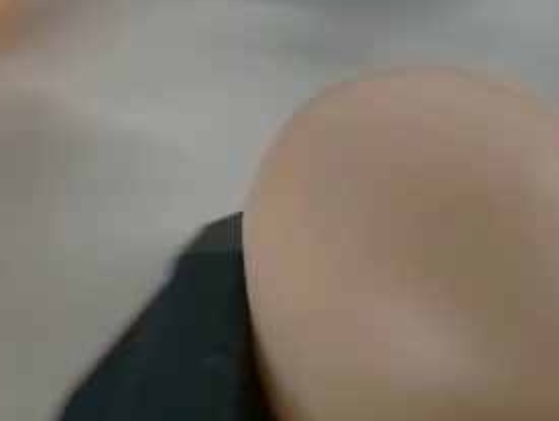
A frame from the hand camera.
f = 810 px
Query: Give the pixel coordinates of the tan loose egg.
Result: [472, 312]
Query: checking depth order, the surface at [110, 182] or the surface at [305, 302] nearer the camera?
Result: surface at [305, 302]
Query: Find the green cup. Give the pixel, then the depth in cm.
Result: no green cup visible
